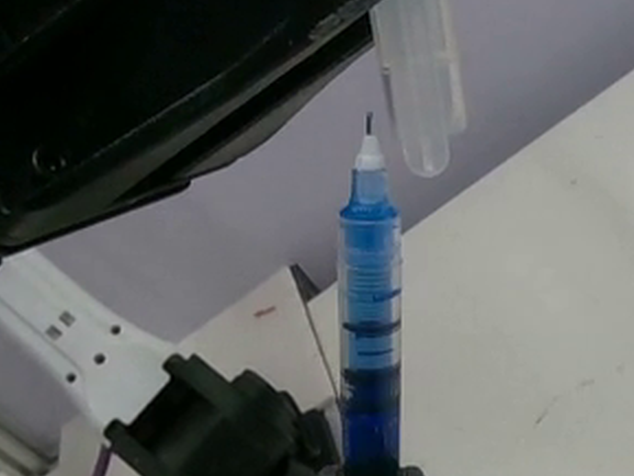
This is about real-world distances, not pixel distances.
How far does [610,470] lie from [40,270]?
1.080 ft

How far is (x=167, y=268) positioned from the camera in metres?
0.76

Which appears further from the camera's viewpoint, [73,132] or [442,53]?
[73,132]

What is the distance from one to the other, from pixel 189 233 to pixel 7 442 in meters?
0.26

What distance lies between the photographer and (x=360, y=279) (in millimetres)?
126

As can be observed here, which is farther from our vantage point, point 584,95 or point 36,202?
point 584,95

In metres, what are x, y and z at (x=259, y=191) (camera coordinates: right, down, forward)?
(-0.046, -0.036, 0.740)

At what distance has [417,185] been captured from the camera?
759 millimetres

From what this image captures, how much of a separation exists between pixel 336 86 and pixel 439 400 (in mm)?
277

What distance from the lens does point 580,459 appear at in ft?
1.50

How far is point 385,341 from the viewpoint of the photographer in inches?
5.05

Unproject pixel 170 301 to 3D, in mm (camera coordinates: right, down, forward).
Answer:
(-128, 58, 769)

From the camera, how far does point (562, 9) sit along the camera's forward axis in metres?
0.71

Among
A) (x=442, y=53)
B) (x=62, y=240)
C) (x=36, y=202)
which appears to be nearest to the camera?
(x=442, y=53)

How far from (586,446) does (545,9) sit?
1.280ft

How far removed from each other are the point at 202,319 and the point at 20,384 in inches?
6.67

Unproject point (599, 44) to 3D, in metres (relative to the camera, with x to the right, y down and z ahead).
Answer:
(0.237, -0.160, 0.733)

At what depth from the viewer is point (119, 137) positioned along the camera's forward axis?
0.14m

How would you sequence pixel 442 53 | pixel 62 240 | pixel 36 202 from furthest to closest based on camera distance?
pixel 62 240 → pixel 36 202 → pixel 442 53

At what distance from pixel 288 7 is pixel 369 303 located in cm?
4.2

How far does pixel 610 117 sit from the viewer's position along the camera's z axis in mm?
674

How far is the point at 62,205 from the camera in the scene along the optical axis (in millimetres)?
149

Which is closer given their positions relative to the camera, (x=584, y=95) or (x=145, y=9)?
(x=145, y=9)
